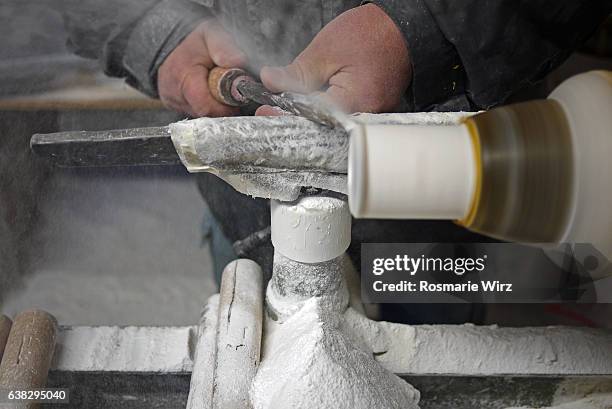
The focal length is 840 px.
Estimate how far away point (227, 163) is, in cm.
79.8
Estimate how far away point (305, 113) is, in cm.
78.6
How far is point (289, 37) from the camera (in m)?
0.958
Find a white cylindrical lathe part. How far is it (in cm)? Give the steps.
Pixel: (411, 172)
Opposite edges: (348, 172), (476, 171)
Apparent size = √((476 − 348)² + (172 − 171)²) = 128 px
Actual size ≈ 10.0 cm
Depth = focal length × actual size / apparent size = 840 × 10.0 / 128 = 65.6 cm
